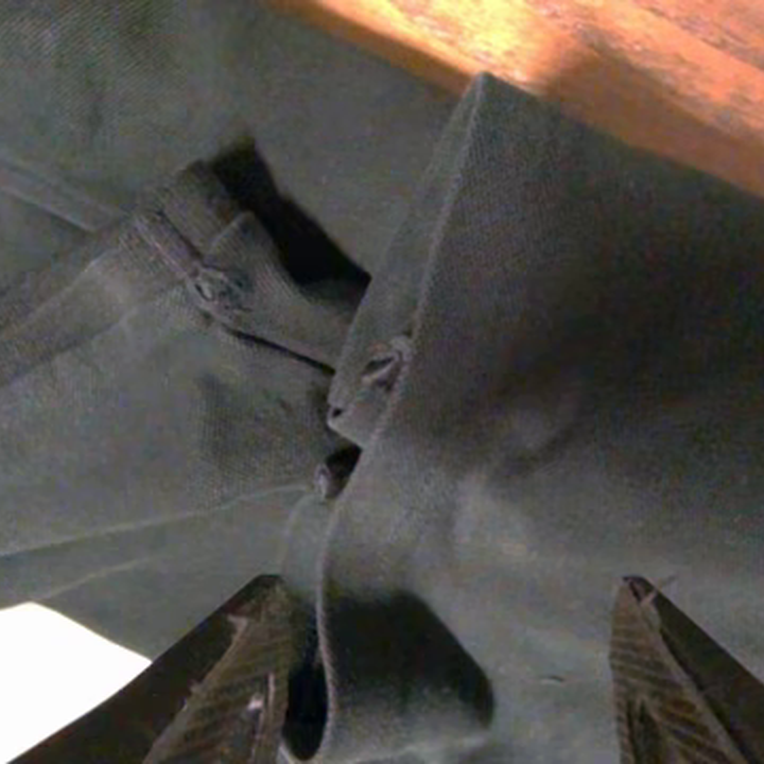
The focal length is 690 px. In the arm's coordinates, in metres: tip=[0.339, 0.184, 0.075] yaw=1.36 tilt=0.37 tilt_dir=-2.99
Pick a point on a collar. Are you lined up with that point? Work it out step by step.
Collar: pixel (395, 425)
Going straight down, the gripper lands at: (490, 510)
Offset right in the picture: about -0.019 m
Offset up in the picture: about 0.021 m
Picture right, in the arm's axes = (cos(yaw), sin(yaw)) = (cos(1.36), sin(1.36)) = (0.209, 0.978)
Picture up, in the arm's axes = (-sin(yaw), cos(yaw)) = (-0.978, 0.209)
Move = offset right * picture right + offset up * picture up = -0.019 * (0.209, 0.978) + 0.021 * (-0.978, 0.209) = (-0.025, -0.014) m
New position = tip + move = (0.339, 0.184) + (-0.025, -0.014) = (0.314, 0.170) m
Distance to move = sqrt((-0.025)^2 + (-0.014)^2) = 0.029 m
Lined up (within 0.02 m)? 0.029 >= 0.02, so no
